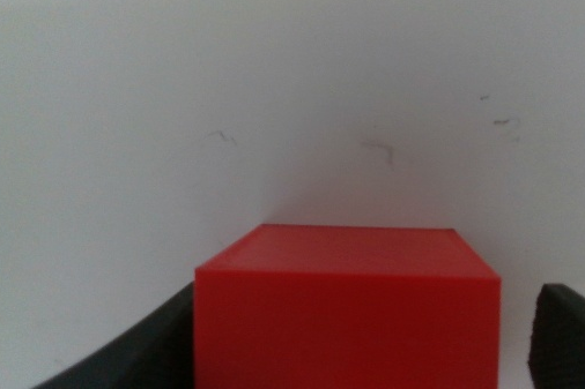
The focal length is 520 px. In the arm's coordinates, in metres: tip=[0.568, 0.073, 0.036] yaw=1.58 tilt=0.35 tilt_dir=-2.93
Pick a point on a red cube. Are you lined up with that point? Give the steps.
Red cube: pixel (339, 307)
Where the gripper would land: (377, 319)
Error right in the picture ≈ -0.006 m
Error up in the picture ≈ 0.009 m
Picture right, in the arm's axes = (cos(yaw), sin(yaw)) = (cos(1.58), sin(1.58)) = (-0.009, 1.000)
Picture up, in the arm's axes = (-sin(yaw), cos(yaw)) = (-1.000, -0.009)
Move = error right * picture right + error up * picture up = -0.006 * (-0.009, 1.000) + 0.009 * (-1.000, -0.009) = (-0.009, -0.006) m
Target = tip + move = (0.568, 0.073) + (-0.009, -0.006) = (0.559, 0.067) m
Distance to move = sqrt((-0.009)^2 + (-0.006)^2) = 0.011 m
Lined up (within 0.02 m)? 0.011 < 0.02, so yes
